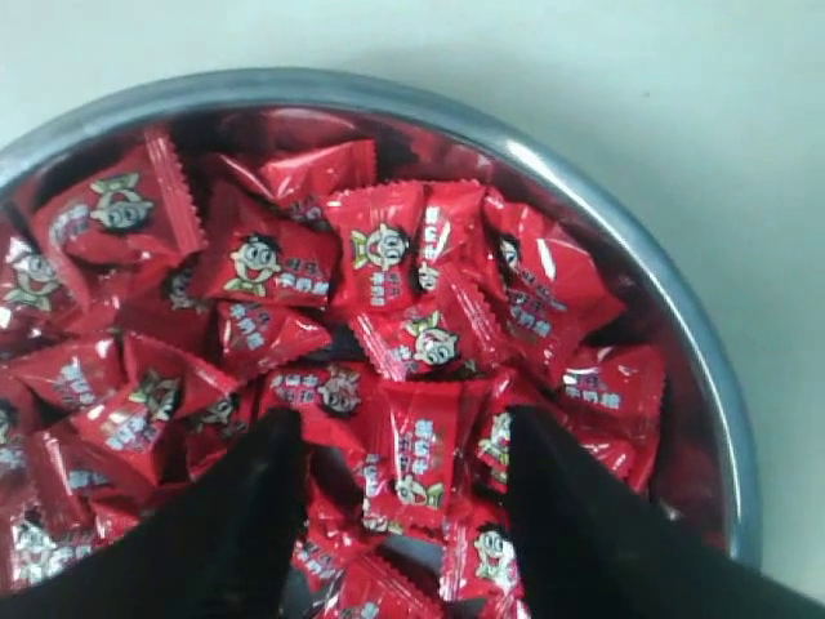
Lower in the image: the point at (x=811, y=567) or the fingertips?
The point at (x=811, y=567).
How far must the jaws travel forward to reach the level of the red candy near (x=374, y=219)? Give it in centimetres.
6.2
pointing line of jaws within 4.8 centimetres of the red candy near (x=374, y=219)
Yep.
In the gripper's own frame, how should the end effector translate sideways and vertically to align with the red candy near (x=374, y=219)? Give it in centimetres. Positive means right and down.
[-0.8, -2.9]
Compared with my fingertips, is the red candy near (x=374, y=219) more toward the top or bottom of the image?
Top.
